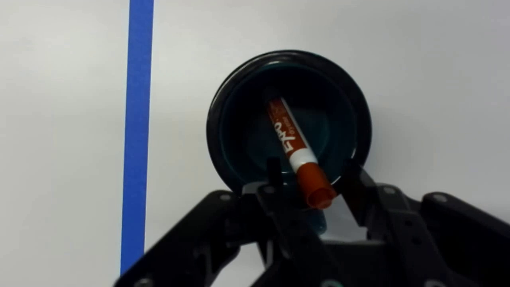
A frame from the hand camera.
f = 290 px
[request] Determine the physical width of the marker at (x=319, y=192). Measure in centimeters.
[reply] It's about 1.6 cm across.
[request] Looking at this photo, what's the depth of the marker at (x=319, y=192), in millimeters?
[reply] 166 mm, roughly.
